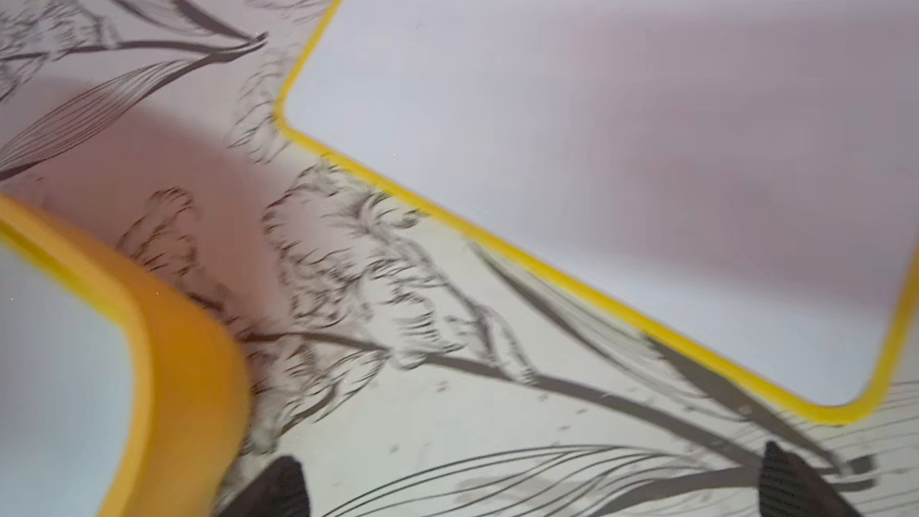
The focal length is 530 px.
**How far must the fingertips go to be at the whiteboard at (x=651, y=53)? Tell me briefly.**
The separation between the fingertips and the whiteboard at (x=651, y=53) measures 19.3 centimetres.

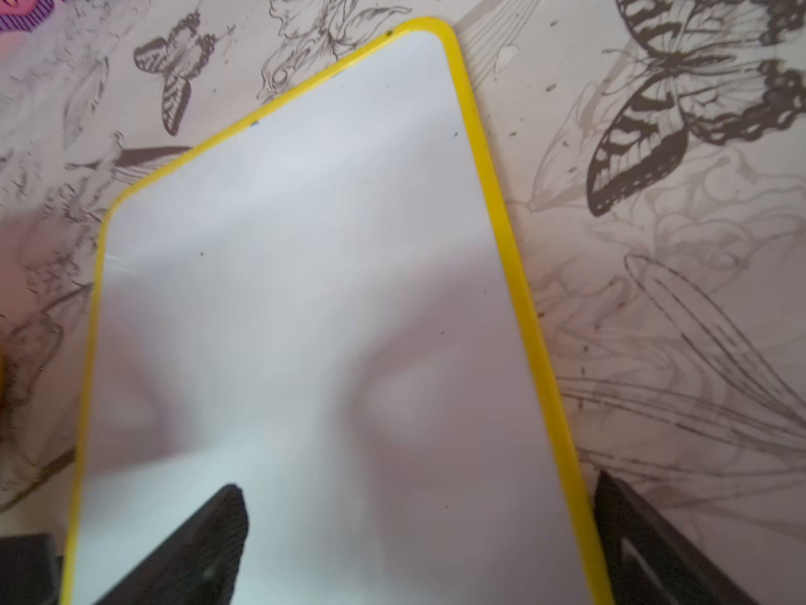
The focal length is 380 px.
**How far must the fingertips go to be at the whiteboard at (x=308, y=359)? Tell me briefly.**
The separation between the fingertips and the whiteboard at (x=308, y=359) measures 6.9 centimetres.

